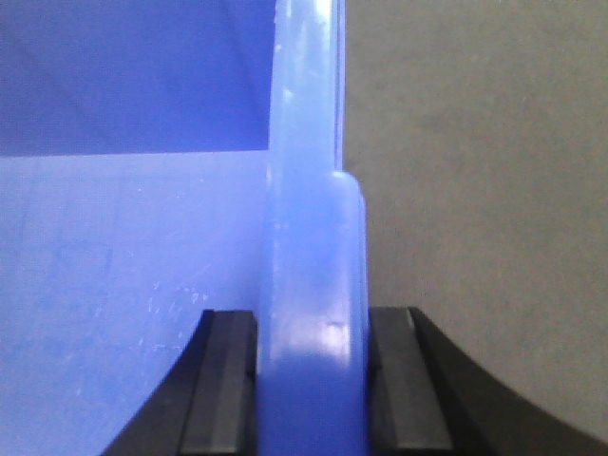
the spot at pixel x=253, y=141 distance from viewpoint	30 cm
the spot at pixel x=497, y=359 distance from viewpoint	42 cm
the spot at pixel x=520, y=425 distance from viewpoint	7 cm
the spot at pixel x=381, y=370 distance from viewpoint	9 cm
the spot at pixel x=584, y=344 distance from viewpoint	41 cm
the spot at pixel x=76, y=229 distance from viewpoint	30 cm
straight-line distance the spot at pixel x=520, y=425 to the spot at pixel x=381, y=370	3 cm
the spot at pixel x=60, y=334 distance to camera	28 cm
